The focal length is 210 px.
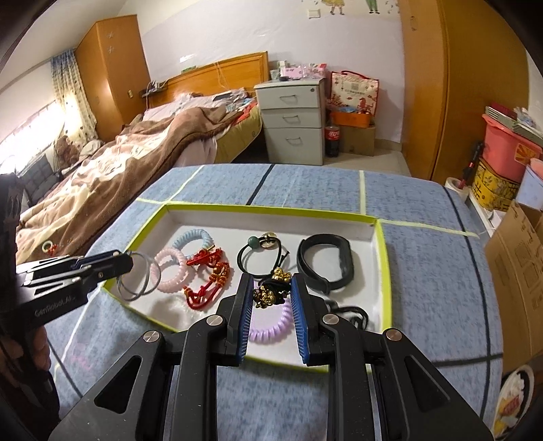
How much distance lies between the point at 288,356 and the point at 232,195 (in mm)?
239

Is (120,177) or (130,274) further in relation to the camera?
(120,177)

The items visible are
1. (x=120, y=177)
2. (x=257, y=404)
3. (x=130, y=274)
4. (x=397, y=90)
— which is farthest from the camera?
(x=397, y=90)

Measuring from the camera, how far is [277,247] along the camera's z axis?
227 mm

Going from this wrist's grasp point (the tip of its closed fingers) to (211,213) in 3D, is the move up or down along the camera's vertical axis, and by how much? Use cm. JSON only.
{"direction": "up", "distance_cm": 5.5}

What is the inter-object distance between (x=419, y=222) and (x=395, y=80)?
1.552 meters

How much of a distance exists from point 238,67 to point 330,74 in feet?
2.383

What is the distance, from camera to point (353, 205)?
25.7 centimetres

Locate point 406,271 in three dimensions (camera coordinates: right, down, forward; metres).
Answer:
(0.140, 0.044, 0.178)

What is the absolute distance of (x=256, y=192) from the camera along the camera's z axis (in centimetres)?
31.1

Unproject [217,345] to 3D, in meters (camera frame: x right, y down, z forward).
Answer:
(-0.020, 0.045, 0.069)

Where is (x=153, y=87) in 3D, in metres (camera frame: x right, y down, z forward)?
(-1.245, -1.503, 1.588)

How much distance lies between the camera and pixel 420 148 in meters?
0.886

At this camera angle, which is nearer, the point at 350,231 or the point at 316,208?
the point at 350,231

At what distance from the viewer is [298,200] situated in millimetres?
280

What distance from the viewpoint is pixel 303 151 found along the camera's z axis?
4.290 feet

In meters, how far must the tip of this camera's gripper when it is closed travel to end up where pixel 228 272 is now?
0.089

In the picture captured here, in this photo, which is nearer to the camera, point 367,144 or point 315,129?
point 315,129

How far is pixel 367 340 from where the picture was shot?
68 mm

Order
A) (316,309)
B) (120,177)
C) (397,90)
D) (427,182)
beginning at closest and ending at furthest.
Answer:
(316,309) < (427,182) < (120,177) < (397,90)

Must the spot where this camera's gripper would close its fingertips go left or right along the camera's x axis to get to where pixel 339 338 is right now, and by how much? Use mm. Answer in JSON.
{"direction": "right", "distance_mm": 24}

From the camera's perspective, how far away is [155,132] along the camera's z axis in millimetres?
1180

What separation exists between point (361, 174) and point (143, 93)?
2.451m

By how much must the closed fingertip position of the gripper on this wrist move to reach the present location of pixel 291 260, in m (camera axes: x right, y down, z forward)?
(0.021, -0.003, 0.082)

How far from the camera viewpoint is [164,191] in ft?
1.201

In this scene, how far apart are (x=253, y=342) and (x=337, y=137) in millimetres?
1441

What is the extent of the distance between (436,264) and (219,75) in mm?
1910
